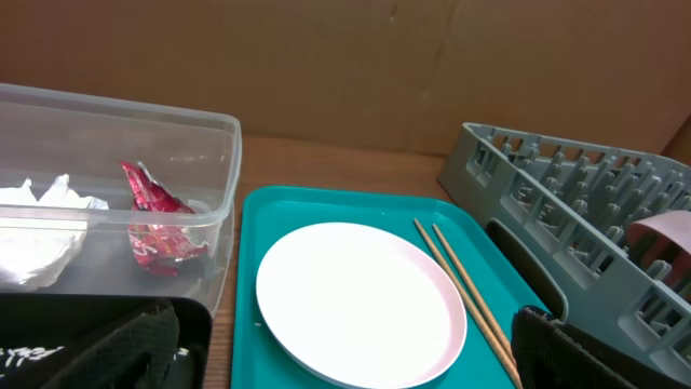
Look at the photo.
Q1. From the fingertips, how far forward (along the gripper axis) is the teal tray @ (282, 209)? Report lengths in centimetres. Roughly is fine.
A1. Looks like 30cm.

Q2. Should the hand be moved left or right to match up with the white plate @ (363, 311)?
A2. Going by the photo, right.

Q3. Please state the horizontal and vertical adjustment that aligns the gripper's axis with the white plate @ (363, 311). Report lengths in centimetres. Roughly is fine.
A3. The gripper should go 2cm to the right and 16cm down.

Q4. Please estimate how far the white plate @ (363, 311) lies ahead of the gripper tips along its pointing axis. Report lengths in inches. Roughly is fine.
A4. Looks like 6in.

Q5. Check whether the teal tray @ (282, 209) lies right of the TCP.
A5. no

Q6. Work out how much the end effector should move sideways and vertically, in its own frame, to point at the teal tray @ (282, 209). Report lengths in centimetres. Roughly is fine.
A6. Aligning the claw with the teal tray @ (282, 209) in the tool frame takes 8cm to the left and 13cm down.

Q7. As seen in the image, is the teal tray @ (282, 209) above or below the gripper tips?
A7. The teal tray @ (282, 209) appears above the gripper tips in the image.

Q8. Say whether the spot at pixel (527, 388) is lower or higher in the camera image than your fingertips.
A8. The spot at pixel (527, 388) is lower in the camera image.

